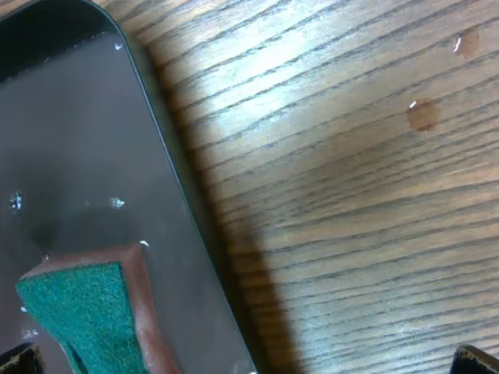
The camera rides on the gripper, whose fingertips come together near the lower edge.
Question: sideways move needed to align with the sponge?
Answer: 7.3 centimetres to the left, roughly.

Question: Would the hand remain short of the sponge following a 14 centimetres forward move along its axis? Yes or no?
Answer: No

